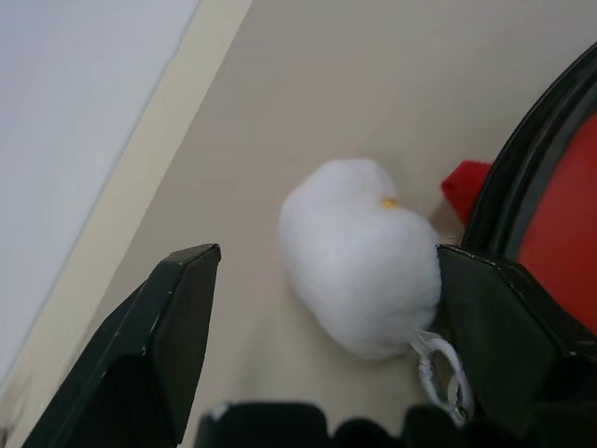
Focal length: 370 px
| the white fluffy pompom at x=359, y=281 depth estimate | 104 mm |
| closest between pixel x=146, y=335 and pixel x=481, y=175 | pixel x=146, y=335 |
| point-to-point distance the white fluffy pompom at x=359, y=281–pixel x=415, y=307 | 17 mm |
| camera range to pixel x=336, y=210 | 114 mm |
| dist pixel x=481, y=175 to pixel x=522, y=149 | 13 mm |
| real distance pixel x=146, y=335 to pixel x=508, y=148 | 110 mm |
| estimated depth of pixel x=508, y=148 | 111 mm |
